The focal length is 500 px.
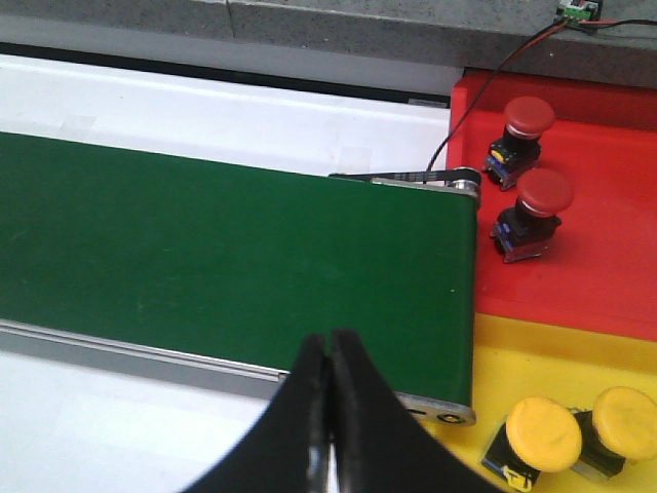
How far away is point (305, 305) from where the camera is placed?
0.32 meters

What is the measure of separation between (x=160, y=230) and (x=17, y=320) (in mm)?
101

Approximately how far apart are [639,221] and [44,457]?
487mm

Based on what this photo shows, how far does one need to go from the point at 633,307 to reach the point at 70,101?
547 millimetres

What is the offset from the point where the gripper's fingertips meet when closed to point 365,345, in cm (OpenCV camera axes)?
(2.2, 3.5, 18.8)

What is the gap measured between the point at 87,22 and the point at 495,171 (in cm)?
41.5

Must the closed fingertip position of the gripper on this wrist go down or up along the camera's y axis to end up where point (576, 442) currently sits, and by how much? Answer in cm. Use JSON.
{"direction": "down", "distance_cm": 7.4}

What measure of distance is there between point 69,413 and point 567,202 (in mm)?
373

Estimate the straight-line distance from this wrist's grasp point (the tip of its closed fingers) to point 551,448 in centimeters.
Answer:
19.8

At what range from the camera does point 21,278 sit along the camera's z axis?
1.089 ft

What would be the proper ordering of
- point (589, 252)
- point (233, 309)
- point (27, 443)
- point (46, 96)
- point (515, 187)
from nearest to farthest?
point (233, 309) < point (27, 443) < point (589, 252) < point (515, 187) < point (46, 96)

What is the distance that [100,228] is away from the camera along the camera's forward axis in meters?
0.35

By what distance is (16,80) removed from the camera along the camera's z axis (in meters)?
0.54

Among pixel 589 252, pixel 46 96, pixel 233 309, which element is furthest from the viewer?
pixel 46 96

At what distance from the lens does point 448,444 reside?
337mm

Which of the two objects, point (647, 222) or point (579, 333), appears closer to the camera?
point (579, 333)

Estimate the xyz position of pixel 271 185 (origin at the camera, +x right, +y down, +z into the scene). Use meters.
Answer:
(-0.039, -0.036, 0.371)

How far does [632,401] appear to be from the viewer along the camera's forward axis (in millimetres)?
277

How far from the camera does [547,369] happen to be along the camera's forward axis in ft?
1.19

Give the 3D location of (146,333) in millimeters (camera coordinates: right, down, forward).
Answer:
(-109, 60, 310)

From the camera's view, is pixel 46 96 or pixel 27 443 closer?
pixel 27 443

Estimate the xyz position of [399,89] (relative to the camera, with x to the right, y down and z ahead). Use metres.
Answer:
(0.076, -0.148, 0.518)

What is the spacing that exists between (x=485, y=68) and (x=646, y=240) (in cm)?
20.1

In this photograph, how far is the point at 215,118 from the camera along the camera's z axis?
0.51 m

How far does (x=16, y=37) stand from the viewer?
1.849 feet

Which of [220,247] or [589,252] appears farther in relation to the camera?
[589,252]

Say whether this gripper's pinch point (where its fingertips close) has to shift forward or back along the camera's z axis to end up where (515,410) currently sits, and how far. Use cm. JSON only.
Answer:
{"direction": "forward", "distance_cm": 15.6}
